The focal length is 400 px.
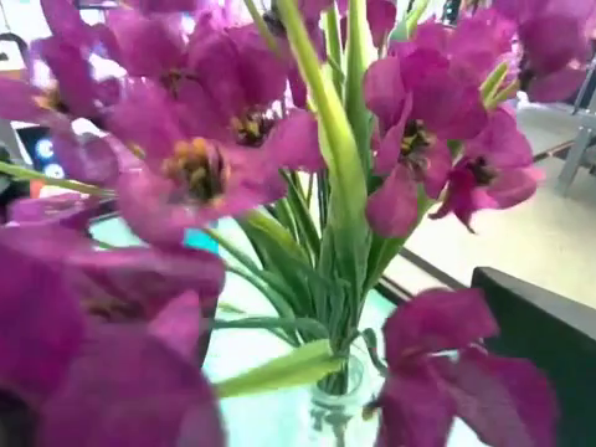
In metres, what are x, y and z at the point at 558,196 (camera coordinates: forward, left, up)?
(2.536, -1.692, 0.173)

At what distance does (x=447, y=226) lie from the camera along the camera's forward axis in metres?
2.17

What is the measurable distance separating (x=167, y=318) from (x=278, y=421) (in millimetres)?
283

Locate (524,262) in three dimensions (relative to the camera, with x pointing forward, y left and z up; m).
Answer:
(1.929, -1.113, -0.192)

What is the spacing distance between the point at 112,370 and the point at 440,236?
216.8 cm

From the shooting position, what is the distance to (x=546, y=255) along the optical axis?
199.0 centimetres

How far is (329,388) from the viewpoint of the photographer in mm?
216

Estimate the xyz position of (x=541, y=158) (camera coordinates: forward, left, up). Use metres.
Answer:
(3.104, -1.940, 0.518)

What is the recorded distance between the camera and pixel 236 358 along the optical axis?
383 millimetres

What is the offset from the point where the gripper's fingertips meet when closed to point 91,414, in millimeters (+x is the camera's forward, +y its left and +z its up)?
(-52, 44, -9)

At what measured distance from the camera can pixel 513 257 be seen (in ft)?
6.44

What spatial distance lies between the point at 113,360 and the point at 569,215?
282.0cm

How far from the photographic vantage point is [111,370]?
0.06 metres

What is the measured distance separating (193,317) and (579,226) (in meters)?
2.71

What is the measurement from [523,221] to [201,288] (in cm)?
253.8

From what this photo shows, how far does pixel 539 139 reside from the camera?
3449 mm

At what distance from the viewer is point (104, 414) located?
0.196 feet

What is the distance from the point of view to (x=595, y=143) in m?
2.48
